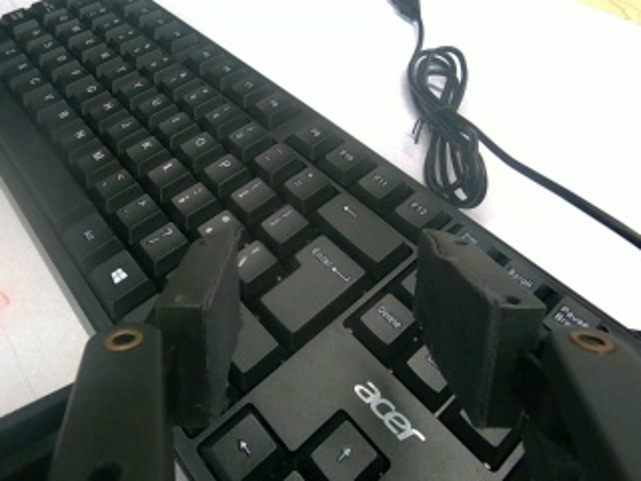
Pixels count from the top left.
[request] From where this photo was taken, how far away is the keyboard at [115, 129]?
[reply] 7.4in
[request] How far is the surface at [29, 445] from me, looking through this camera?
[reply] 2.3in
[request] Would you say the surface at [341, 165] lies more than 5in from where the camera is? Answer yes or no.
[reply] yes
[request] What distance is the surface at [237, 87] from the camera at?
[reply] 8.1in
